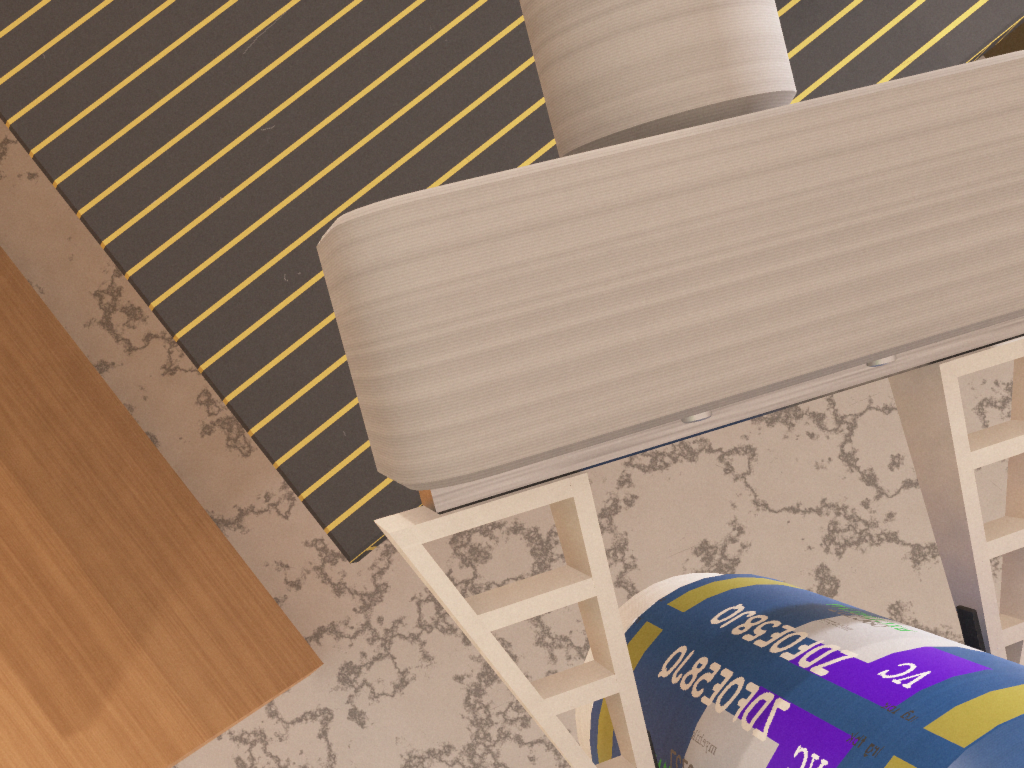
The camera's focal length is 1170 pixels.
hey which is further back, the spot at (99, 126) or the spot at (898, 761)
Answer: the spot at (99, 126)
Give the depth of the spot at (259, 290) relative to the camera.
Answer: 20.3in
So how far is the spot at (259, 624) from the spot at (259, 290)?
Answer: 27.6in
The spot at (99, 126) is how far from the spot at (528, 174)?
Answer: 16.2in
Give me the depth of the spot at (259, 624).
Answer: 45.1in
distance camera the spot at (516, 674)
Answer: 7.4in
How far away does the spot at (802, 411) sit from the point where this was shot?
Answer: 51.4in
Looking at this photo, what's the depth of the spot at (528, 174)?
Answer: 6.7in
